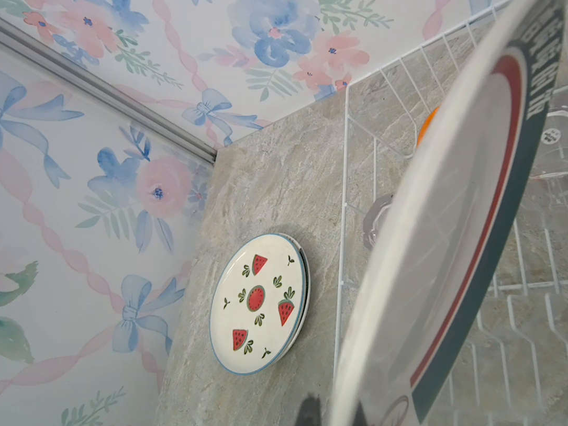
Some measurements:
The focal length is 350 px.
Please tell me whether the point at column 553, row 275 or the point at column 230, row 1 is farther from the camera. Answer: point at column 230, row 1
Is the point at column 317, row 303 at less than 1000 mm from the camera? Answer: Yes
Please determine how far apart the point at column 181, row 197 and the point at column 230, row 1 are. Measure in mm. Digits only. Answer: 457
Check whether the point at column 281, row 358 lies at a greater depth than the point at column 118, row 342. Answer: No
